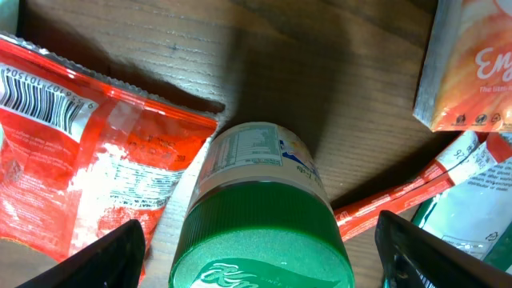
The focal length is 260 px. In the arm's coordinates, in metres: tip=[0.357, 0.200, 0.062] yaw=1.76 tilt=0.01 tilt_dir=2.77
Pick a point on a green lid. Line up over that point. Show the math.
Green lid: pixel (260, 239)
Going straight down, the gripper lands at: (252, 238)
Error right in the picture ≈ 0.002 m
Error up in the picture ≈ 0.011 m
Picture right, in the arm's axes = (cos(yaw), sin(yaw)) = (cos(1.76), sin(1.76)) = (-0.188, 0.982)
Picture up, in the arm's axes = (-sin(yaw), cos(yaw)) = (-0.982, -0.188)
Move = error right × picture right + error up × picture up = 0.002 × (-0.188, 0.982) + 0.011 × (-0.982, -0.188) = (-0.011, 0.000) m
New position = tip + move = (0.357, 0.200) + (-0.011, 0.000) = (0.346, 0.200) m
Length of the move = √((-0.011)² + 0.000²) = 0.011 m
Lined up before moving (within 0.02 m)? 0.011 < 0.02, so yes
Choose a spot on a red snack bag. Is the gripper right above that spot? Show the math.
Red snack bag: pixel (102, 144)
Going straight down, the gripper lands at: (252, 238)
Error right in the picture ≈ -0.073 m
Error up in the picture ≈ 0.019 m
Picture right, in the arm's axes = (cos(yaw), sin(yaw)) = (cos(1.76), sin(1.76)) = (-0.188, 0.982)
Picture up, in the arm's axes = (-sin(yaw), cos(yaw)) = (-0.982, -0.188)
Move = error right × picture right + error up × picture up = -0.073 × (-0.188, 0.982) + 0.019 × (-0.982, -0.188) = (-0.005, -0.075) m
New position = tip + move = (0.357, 0.200) + (-0.005, -0.075) = (0.352, 0.125) m
Length of the move = √((-0.005)² + (-0.075)²) = 0.075 m
Lined up (within 0.02 m)? 0.075 ≥ 0.02, so no
